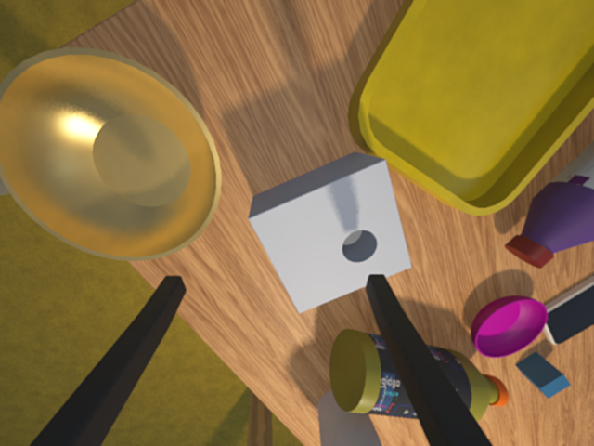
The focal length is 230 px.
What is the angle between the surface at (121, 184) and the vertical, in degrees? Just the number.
90
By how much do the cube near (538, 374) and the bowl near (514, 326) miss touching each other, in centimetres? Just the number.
7
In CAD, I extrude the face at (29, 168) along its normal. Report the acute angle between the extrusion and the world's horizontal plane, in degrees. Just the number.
25
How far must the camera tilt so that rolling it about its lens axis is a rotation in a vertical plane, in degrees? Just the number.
68
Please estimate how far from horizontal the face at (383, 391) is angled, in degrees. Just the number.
25
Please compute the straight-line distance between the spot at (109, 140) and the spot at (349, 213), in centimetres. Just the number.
17
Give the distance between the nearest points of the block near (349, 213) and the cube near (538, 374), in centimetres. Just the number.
30
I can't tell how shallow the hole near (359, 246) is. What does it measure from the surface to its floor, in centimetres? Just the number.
3
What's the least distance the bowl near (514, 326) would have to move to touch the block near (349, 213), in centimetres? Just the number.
15
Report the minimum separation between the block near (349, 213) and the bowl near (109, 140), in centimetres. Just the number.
2
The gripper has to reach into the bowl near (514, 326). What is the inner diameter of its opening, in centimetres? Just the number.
8
